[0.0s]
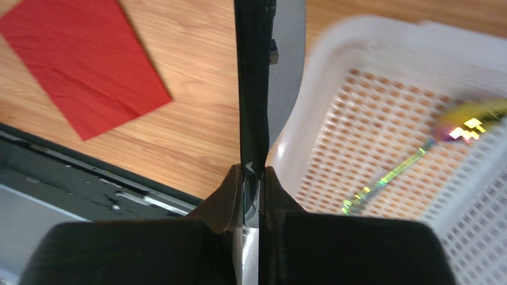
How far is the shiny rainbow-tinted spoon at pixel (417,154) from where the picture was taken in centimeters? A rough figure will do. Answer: about 29 centimeters
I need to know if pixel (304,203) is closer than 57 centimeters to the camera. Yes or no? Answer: yes
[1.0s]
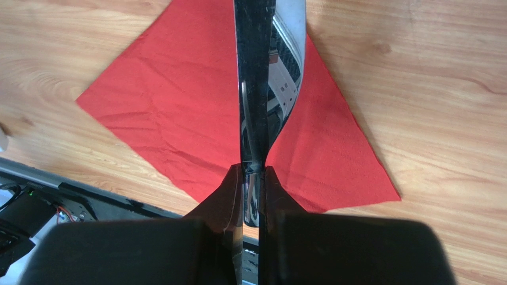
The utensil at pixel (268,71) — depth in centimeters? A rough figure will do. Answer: about 9 centimeters
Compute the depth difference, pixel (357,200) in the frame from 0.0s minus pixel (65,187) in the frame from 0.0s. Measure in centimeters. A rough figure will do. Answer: about -15 centimeters
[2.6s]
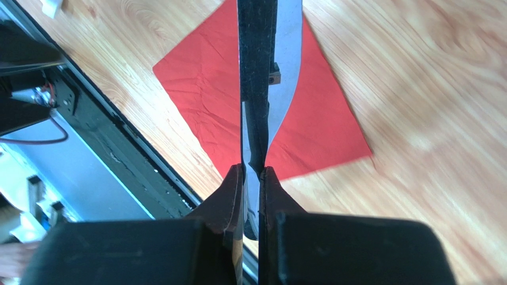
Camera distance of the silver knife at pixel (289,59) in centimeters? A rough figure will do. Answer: about 10 centimeters
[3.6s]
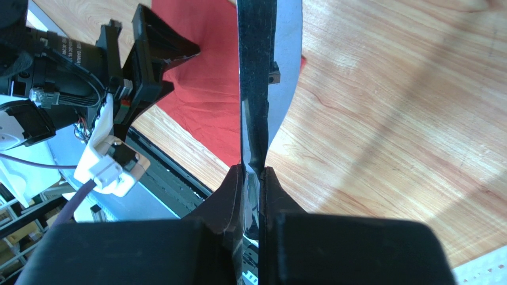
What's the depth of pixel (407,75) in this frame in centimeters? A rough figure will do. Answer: about 20 centimeters
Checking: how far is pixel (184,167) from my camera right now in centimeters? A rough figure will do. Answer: about 46 centimeters
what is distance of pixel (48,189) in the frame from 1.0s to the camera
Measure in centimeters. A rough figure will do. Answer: about 43 centimeters
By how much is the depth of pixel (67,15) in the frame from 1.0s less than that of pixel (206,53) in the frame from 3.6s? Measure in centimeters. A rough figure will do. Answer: 13 centimeters
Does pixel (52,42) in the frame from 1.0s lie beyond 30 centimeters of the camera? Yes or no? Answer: no
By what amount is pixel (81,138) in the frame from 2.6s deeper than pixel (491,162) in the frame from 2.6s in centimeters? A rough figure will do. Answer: about 33 centimeters
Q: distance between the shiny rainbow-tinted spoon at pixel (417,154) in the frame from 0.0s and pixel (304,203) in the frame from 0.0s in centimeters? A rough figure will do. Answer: about 15 centimeters
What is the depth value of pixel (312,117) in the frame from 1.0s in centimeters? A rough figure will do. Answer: about 17 centimeters
